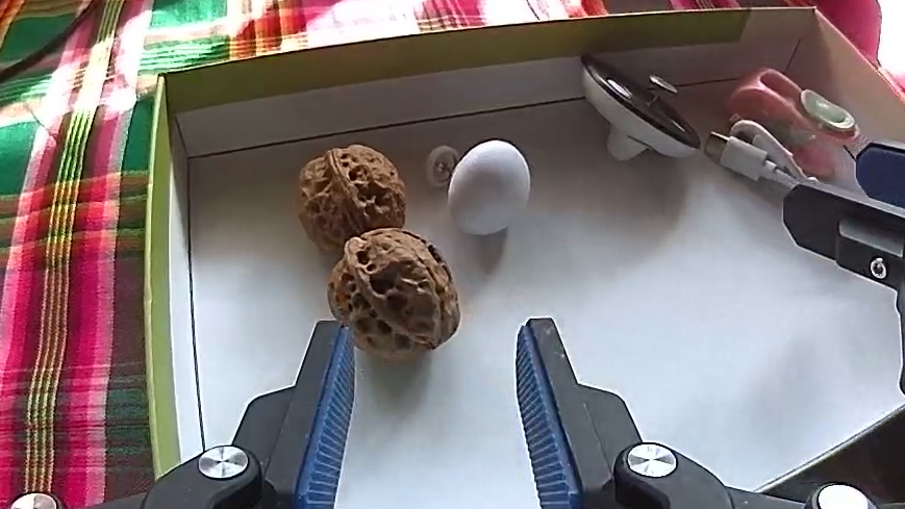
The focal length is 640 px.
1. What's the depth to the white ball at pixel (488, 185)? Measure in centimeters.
Around 16.7 centimeters.
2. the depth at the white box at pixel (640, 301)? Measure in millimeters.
Its depth is about 169 millimeters.
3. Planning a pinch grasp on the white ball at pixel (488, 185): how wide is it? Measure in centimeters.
2.3 centimeters wide.
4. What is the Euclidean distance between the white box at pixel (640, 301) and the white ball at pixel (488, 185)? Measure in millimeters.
About 54 millimeters apart.
